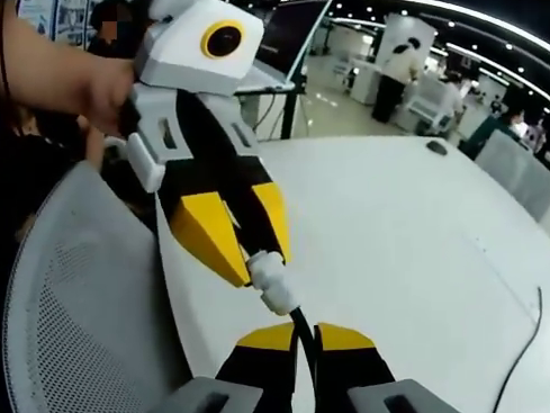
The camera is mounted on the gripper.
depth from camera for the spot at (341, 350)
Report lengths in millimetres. 74 millimeters
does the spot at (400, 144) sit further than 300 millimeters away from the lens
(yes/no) yes
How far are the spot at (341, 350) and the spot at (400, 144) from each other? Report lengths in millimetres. 826 millimeters
